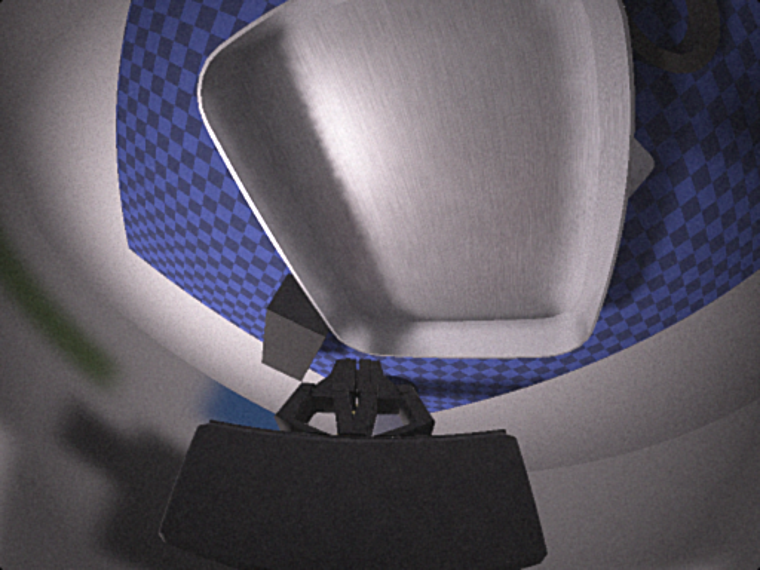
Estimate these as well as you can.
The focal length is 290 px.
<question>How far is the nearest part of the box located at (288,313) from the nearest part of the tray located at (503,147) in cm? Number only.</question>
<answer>0.7</answer>
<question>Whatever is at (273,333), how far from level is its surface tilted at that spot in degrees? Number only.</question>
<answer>0</answer>
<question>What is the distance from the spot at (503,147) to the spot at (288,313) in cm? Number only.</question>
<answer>28.2</answer>
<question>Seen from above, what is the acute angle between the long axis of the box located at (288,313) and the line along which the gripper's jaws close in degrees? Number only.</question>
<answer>68</answer>
